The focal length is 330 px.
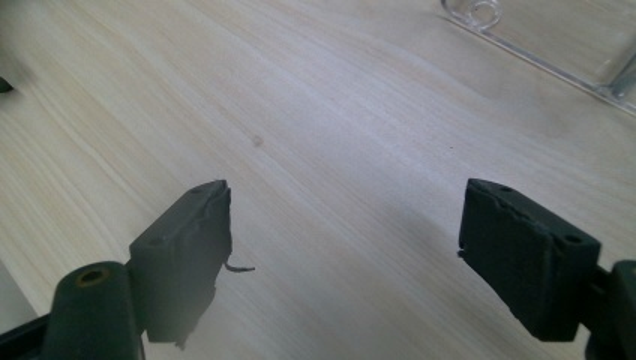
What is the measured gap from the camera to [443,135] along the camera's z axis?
14.7 cm

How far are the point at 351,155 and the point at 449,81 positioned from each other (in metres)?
0.057

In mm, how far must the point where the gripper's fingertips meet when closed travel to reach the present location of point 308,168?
51

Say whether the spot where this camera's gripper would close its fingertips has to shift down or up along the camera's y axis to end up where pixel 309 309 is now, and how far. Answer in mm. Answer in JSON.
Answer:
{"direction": "down", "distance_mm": 52}

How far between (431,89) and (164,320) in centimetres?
14.0

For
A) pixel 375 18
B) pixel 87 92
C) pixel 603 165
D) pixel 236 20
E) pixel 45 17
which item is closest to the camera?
pixel 603 165

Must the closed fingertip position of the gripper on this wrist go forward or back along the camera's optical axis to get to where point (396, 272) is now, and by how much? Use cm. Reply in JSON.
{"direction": "forward", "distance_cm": 2.9}

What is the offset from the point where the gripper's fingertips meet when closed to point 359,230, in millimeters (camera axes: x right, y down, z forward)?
(10, 16, 36)

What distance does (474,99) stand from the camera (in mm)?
147

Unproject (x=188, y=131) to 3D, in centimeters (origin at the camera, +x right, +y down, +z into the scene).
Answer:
(-7.2, -2.7, 18.2)

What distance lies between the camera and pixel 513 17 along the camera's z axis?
0.150 m

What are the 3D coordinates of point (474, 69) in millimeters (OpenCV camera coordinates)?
(72, -51, 149)

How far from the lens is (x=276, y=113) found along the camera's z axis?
17.0cm

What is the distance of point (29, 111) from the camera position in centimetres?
21.6

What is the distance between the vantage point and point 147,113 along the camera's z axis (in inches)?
7.59

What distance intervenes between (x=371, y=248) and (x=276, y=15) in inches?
5.34

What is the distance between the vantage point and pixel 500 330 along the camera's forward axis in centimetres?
12.8

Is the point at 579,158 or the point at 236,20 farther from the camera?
the point at 236,20

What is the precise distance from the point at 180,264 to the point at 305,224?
90mm

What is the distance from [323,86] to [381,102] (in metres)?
0.031

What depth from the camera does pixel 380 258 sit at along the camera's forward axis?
5.67 inches

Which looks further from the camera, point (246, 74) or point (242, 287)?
point (246, 74)

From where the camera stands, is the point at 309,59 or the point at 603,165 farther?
the point at 309,59

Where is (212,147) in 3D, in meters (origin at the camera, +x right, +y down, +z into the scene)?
(-0.057, -0.017, 0.176)

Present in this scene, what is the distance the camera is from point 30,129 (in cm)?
21.2

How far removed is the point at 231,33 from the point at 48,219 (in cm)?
15.5

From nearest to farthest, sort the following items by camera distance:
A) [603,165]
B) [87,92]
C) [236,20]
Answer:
1. [603,165]
2. [236,20]
3. [87,92]
